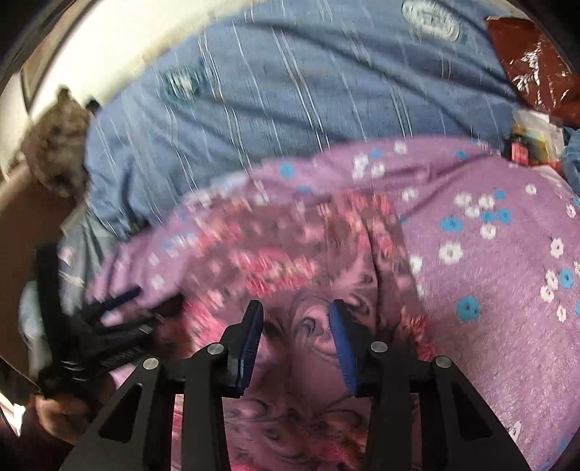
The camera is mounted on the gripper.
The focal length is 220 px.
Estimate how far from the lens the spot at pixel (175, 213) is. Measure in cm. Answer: ~45.2 cm
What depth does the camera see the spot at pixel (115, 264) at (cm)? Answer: ~39.0 cm
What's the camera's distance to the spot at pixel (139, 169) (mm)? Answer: ~433 mm
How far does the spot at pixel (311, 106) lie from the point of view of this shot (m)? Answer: ~0.321 m
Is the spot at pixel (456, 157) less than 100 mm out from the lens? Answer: no
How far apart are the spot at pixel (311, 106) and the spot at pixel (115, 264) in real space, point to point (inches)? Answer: ~20.7 in
